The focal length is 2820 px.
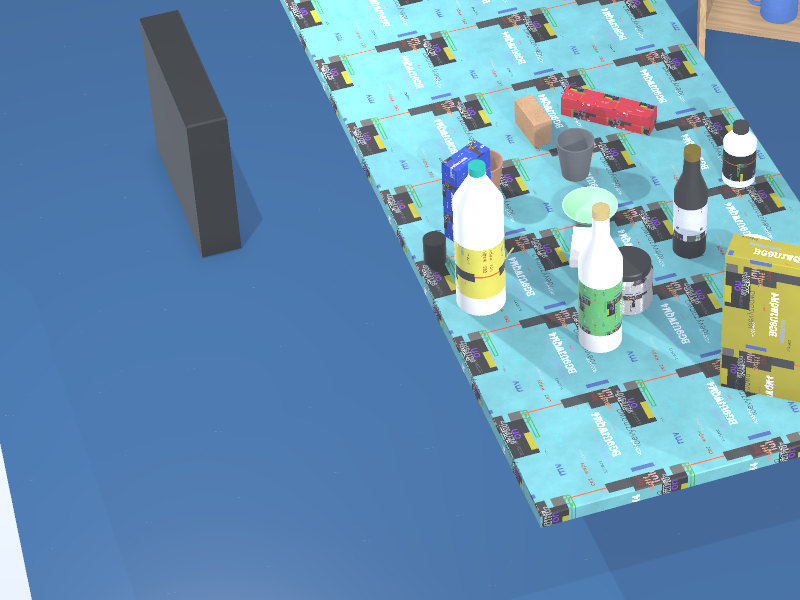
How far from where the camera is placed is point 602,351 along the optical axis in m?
4.895

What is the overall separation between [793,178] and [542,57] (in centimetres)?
113.2

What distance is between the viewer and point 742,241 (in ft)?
15.222

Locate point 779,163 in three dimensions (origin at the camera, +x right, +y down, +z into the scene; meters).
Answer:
(0.872, -0.314, 6.477)

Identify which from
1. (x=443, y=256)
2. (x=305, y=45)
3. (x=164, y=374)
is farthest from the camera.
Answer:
(x=164, y=374)

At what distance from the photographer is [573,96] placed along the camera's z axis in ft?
17.544

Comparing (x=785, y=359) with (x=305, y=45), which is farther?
(x=305, y=45)

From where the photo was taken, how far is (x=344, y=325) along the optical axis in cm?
614.5

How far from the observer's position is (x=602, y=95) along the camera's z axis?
534.6 cm

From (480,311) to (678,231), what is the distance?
1.271ft

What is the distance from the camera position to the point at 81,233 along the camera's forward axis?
252.24 inches

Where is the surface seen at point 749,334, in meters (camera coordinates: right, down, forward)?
(0.585, 0.058, 4.719)

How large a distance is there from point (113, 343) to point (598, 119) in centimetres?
134.7

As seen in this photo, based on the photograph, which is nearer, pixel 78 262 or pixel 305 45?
pixel 305 45

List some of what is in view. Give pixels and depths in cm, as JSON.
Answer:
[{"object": "bottle", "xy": [600, 286], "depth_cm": 479.0}, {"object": "cylinder", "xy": [434, 249], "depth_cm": 504.6}]

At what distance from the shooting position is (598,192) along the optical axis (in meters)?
5.182

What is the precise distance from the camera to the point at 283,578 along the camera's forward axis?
5615 millimetres

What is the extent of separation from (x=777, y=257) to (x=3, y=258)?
231.1 cm
